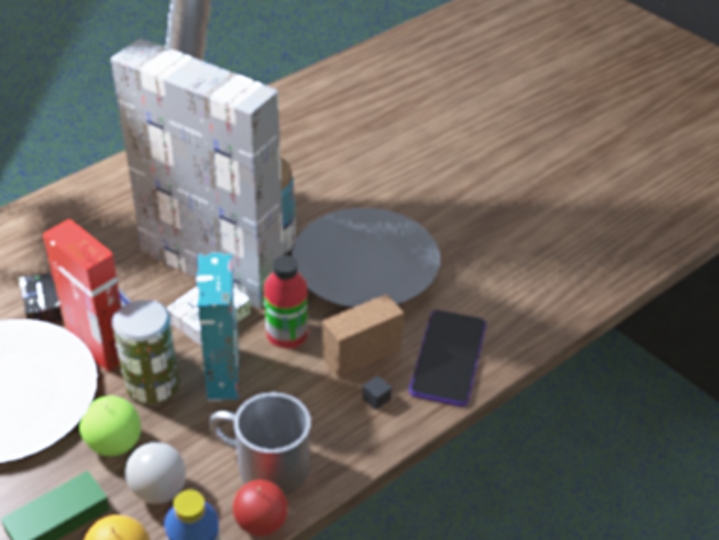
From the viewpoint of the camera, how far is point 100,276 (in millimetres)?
1222

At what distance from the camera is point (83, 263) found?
1206 mm

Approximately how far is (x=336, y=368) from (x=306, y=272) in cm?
17.3

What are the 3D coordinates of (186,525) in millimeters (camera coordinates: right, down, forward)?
(-172, 254, 1047)

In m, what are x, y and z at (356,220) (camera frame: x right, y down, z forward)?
(-0.005, -0.070, 1.522)

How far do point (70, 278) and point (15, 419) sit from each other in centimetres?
18.2

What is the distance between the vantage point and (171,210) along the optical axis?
4.552ft

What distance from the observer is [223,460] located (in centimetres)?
122.6

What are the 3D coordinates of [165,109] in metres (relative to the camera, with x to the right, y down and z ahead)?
(-0.231, -0.190, 1.273)

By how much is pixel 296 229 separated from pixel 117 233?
25.6 cm

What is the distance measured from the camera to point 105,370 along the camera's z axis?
1319mm

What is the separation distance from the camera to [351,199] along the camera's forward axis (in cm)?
157.8

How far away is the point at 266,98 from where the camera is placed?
1.218m

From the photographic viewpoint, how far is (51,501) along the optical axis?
1.145m

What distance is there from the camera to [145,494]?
114.2 cm

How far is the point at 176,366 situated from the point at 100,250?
0.564 ft
